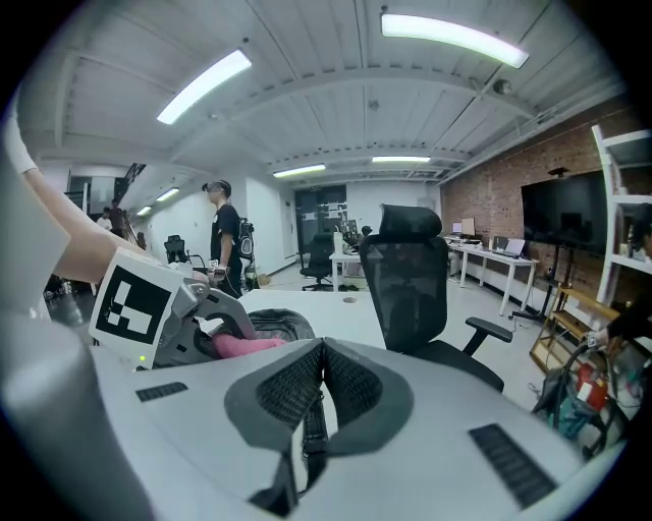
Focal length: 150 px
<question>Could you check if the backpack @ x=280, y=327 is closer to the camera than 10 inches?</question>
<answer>No.</answer>
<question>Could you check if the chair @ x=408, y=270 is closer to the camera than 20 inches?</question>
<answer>No.</answer>
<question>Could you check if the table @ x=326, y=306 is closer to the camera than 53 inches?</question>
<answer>Yes.</answer>
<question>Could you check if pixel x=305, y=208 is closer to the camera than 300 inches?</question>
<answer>Yes.</answer>
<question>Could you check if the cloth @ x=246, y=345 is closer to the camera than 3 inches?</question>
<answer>No.</answer>
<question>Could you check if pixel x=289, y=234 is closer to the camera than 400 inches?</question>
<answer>Yes.</answer>
